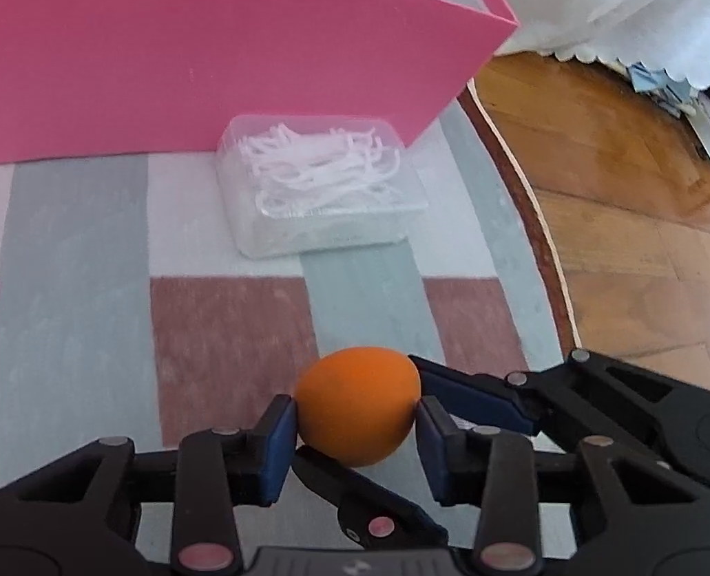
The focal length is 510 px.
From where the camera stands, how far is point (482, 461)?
0.338 feet

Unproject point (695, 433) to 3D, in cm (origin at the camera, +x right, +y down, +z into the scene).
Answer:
(11.0, 4.7, 13.4)

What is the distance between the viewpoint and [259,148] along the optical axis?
0.703 feet

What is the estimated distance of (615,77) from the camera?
59.8 cm

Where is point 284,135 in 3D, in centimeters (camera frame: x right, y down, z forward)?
(-3.2, -6.8, 22.1)

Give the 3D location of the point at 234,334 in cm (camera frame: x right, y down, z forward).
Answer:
(-4.8, 1.9, 20.0)

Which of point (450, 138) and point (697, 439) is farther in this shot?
point (450, 138)

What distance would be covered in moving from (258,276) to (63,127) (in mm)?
107

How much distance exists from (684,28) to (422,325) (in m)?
0.538

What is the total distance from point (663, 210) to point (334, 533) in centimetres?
47.2

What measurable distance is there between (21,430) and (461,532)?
179 mm

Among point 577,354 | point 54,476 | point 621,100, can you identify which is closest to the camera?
point 54,476

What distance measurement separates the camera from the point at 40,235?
17.8 centimetres

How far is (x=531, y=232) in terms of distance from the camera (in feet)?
1.049

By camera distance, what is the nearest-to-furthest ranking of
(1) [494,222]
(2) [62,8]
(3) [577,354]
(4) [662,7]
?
(2) [62,8] < (3) [577,354] < (1) [494,222] < (4) [662,7]

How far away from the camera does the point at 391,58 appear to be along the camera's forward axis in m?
0.211

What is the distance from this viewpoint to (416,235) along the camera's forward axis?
0.270 meters

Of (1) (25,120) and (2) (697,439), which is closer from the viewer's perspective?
(2) (697,439)

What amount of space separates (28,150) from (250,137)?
0.100m

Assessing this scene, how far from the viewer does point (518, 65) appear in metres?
0.451

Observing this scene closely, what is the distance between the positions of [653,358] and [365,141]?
0.269 metres

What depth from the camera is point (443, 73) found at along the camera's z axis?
0.758 ft

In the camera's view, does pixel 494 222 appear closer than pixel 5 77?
No
